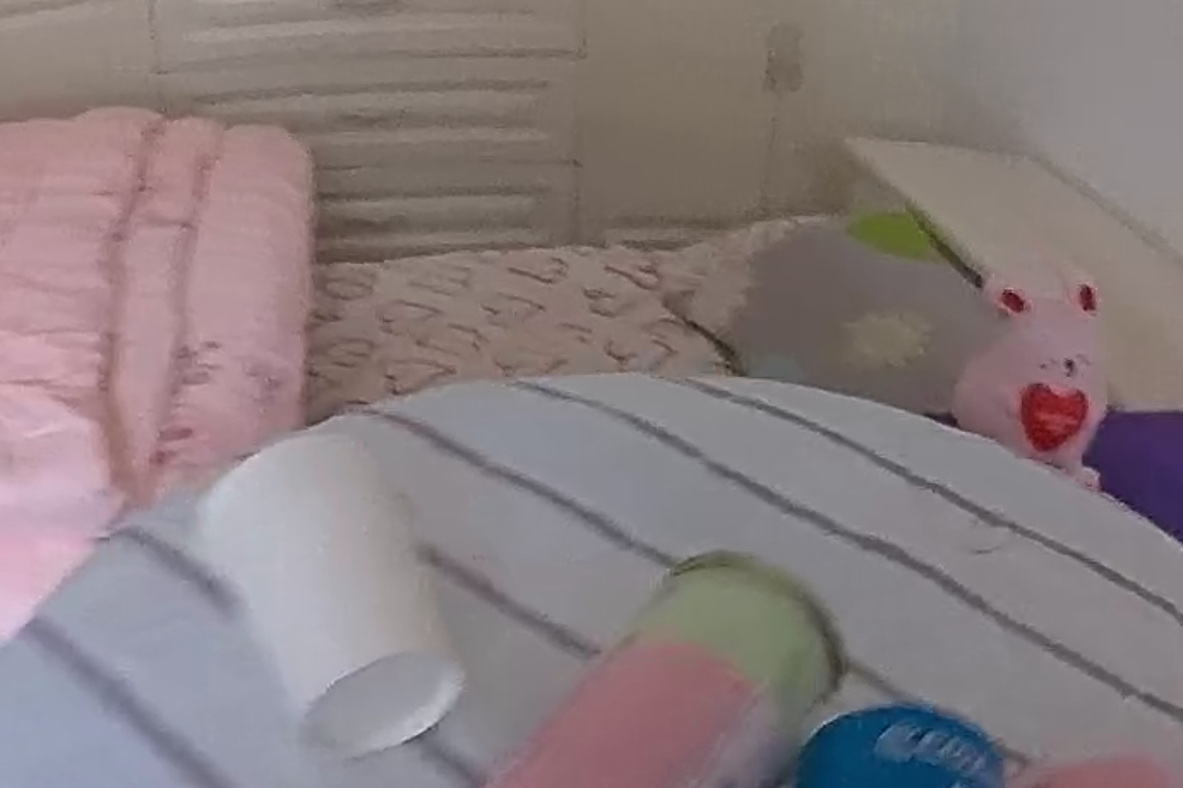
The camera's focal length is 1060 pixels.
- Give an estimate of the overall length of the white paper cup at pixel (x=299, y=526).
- 10.4 cm.
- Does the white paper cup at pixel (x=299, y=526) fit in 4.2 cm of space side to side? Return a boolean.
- False
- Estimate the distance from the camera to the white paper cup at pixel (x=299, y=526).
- 32.9 cm.
